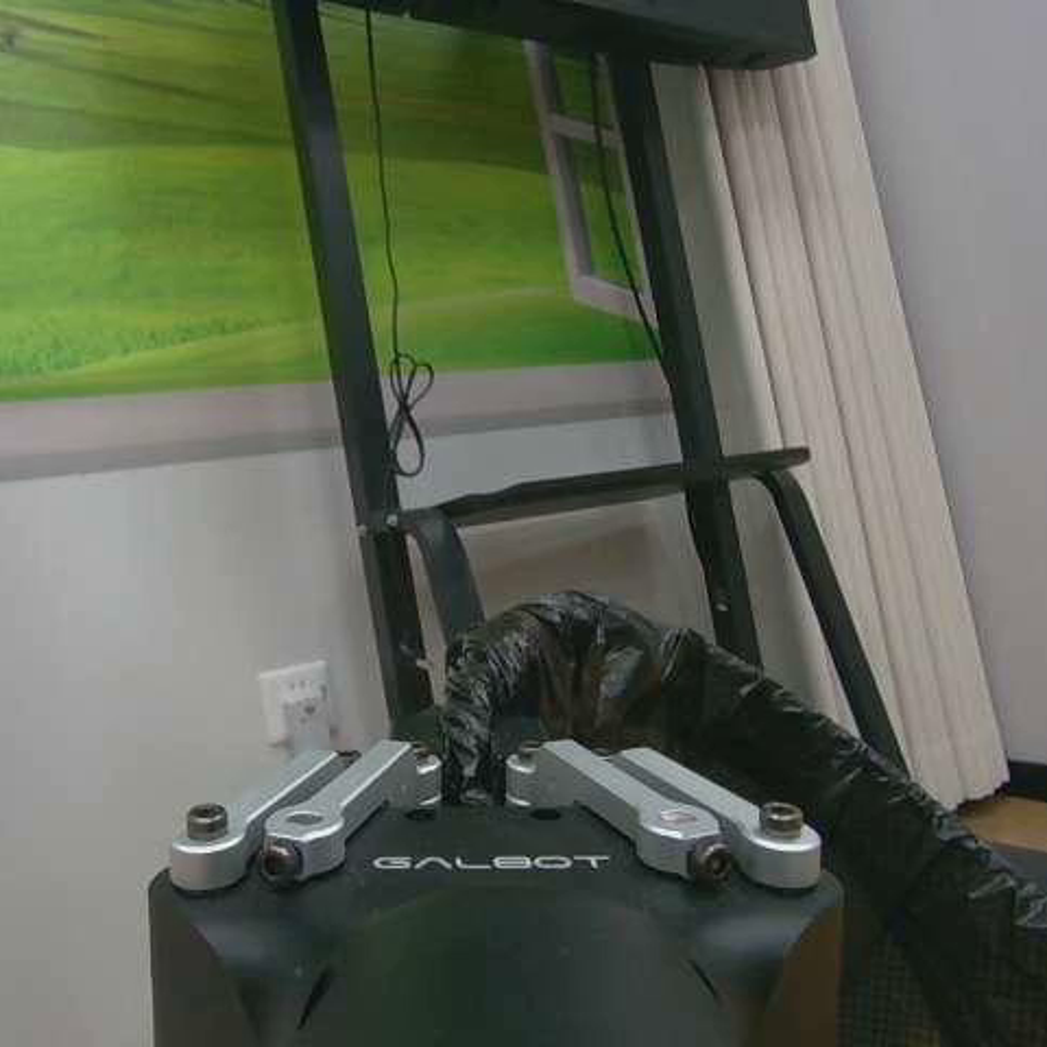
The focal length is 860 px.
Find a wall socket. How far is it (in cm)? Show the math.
Position in the image: (297, 688)
Opposite edges: (263, 714), (330, 703)
Span in pixels = √((330 - 263)² + (714 - 703)²) = 68 px
Physical span ≈ 7.8 cm
Distance = focal length · physical span / span in pixels = 860 · 7.8 / 68 = 98.6 cm
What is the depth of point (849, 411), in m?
1.291
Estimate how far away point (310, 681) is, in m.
1.015
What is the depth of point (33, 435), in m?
0.917
